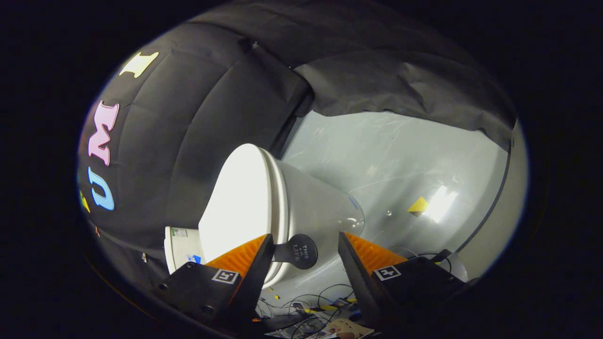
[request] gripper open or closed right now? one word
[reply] Open
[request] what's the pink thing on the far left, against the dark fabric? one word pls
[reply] Letter
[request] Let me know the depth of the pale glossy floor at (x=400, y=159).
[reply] 37 cm
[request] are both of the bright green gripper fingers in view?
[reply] Both fingers are in view, but their bright parts are orange, not green.
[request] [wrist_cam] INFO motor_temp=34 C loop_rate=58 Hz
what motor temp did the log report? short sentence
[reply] The log reported a motor temp of 34 C.
